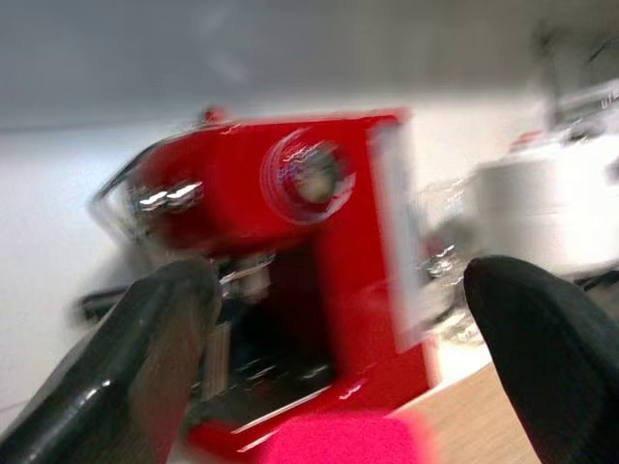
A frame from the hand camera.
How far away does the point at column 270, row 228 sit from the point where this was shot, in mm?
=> 318
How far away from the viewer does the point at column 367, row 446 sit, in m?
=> 0.231
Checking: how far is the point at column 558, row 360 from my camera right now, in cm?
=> 6.5
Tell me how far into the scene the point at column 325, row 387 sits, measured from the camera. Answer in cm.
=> 36.0
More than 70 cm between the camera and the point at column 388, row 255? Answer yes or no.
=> no
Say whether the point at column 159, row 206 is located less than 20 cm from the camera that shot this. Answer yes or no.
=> no
